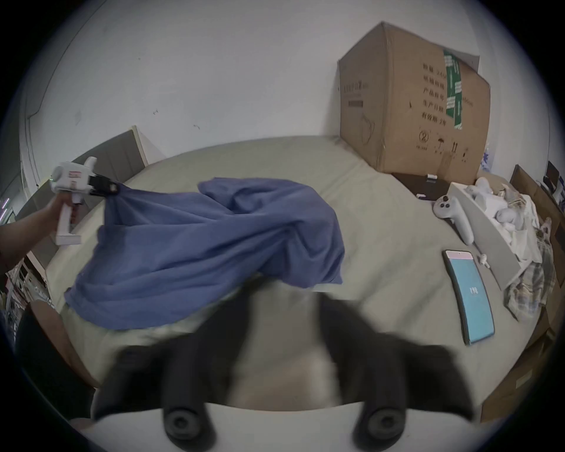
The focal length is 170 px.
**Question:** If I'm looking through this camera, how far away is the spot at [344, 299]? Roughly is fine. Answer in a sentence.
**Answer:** I'd estimate 17 centimetres.

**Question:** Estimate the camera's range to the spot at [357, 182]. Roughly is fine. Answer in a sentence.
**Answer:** It's 39 centimetres away.

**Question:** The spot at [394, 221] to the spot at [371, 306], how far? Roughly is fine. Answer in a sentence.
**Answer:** I get 18 centimetres.

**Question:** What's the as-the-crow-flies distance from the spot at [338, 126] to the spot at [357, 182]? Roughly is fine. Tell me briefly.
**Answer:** Somewhere around 71 centimetres.

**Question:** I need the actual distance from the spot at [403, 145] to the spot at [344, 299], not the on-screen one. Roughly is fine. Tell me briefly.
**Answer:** Best guess: 49 centimetres.

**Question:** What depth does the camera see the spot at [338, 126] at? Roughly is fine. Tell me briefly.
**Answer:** Maybe 87 centimetres.

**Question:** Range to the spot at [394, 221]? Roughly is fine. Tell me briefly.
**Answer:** Somewhere near 26 centimetres.

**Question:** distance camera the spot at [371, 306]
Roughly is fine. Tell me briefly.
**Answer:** Approximately 16 centimetres.

